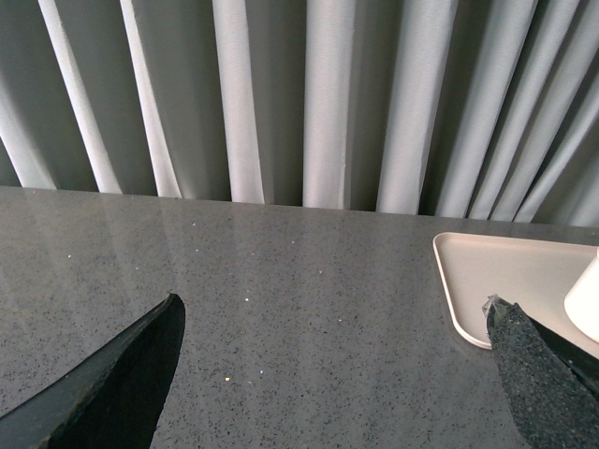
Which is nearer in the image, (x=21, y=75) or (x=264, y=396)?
(x=264, y=396)

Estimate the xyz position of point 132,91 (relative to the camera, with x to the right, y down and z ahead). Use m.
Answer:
(-0.276, -0.230, 0.615)

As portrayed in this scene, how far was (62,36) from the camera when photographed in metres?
0.529

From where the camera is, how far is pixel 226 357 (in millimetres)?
379

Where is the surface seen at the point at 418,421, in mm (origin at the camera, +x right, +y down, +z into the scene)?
(106, 169, 327)

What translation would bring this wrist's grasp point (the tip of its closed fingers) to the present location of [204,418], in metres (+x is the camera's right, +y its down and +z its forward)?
(-0.091, 0.143, 0.222)

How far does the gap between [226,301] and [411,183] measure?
35.0cm

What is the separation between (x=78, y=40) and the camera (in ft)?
1.769

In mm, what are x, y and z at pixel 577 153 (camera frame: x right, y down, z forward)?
(420, -115, 558)

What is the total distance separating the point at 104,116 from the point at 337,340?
0.519 metres

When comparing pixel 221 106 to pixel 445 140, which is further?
pixel 221 106

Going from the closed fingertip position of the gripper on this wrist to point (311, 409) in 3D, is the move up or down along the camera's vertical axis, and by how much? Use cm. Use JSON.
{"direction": "down", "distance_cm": 14.0}

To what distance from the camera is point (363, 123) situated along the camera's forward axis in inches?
22.92

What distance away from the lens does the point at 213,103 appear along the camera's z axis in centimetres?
62.0

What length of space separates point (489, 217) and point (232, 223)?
0.435m

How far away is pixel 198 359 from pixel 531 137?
21.15 inches

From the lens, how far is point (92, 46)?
1.817 ft

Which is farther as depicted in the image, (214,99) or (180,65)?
(214,99)

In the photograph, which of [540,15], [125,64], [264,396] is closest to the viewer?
[264,396]

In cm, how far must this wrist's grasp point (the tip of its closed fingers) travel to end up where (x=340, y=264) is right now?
42.3

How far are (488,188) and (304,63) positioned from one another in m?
0.350

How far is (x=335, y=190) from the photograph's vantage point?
64.0 centimetres

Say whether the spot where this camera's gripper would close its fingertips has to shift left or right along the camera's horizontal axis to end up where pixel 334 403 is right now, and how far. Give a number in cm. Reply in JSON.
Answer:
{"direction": "right", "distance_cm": 2.4}

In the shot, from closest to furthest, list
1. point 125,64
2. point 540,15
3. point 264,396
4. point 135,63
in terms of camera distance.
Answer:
point 264,396 → point 540,15 → point 135,63 → point 125,64

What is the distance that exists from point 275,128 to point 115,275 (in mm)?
323

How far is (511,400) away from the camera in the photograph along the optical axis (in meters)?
0.087

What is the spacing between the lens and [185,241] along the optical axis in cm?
56.1
